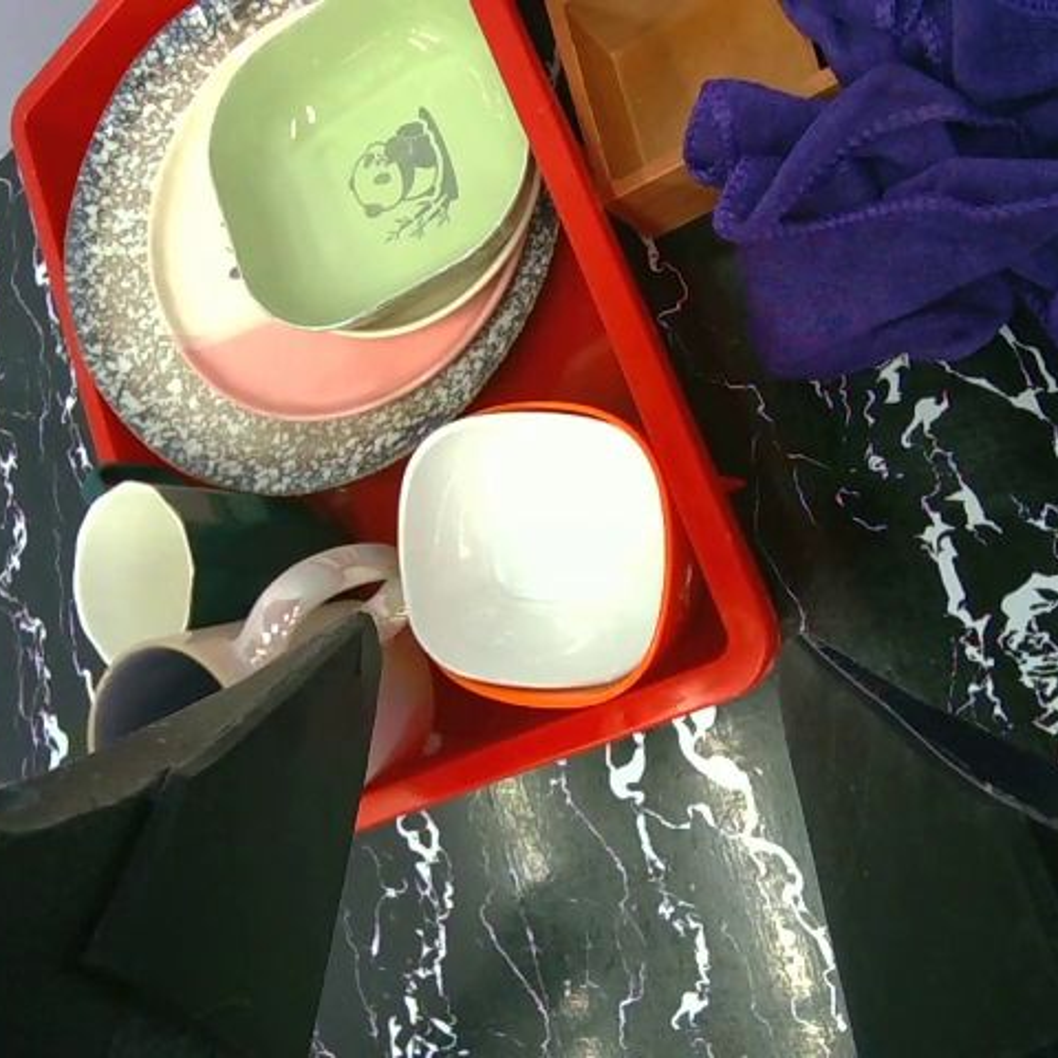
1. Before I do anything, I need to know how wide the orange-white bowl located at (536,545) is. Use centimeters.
I'd say 10.2 centimeters.
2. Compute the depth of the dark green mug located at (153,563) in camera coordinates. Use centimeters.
That's 36.5 centimeters.
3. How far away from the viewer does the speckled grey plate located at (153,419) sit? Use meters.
Roughly 0.432 meters from the viewpoint.
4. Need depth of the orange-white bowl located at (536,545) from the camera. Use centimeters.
That's 31.9 centimeters.
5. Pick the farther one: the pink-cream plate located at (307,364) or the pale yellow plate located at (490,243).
That's the pink-cream plate.
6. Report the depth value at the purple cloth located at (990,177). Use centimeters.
Approximately 24.8 centimeters.
